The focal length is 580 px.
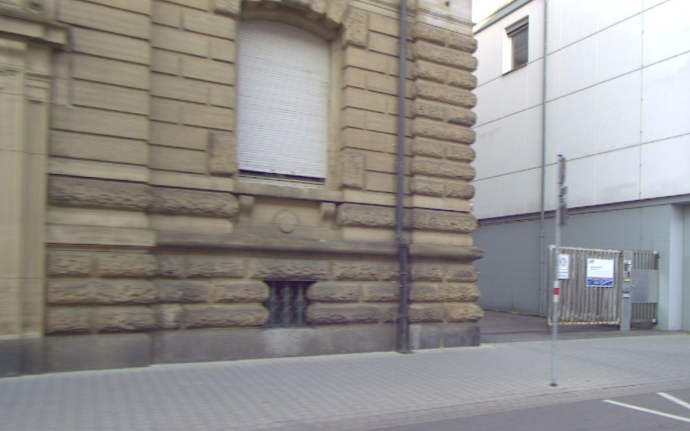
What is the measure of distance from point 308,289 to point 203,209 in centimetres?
220

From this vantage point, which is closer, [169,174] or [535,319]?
[169,174]

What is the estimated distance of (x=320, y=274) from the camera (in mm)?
10527

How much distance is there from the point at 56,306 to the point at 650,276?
14547mm

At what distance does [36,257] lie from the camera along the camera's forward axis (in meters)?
8.58

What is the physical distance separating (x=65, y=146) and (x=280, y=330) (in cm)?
413

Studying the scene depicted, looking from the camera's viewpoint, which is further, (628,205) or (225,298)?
(628,205)

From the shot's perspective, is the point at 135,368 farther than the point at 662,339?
No

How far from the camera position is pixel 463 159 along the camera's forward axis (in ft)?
38.8

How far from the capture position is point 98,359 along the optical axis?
8.81 metres

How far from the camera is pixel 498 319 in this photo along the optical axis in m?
16.0

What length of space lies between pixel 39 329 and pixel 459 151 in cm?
776

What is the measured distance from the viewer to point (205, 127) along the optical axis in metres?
10.0

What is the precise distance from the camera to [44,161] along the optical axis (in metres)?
8.79

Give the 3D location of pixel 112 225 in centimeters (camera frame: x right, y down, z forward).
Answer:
(-334, 17, 899)

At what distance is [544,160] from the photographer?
1986 centimetres

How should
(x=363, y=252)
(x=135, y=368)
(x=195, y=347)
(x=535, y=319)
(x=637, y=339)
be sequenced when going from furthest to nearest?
(x=535, y=319)
(x=637, y=339)
(x=363, y=252)
(x=195, y=347)
(x=135, y=368)

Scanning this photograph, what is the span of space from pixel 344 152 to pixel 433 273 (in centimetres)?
281

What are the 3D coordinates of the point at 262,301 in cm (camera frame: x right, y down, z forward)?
(-142, 147, 1038)

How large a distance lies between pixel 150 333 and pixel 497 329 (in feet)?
26.0

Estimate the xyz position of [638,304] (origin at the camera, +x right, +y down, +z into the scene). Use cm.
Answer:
(851, 244, 1569)

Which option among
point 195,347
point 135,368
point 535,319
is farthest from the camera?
point 535,319

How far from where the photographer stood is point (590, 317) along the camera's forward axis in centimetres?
1433
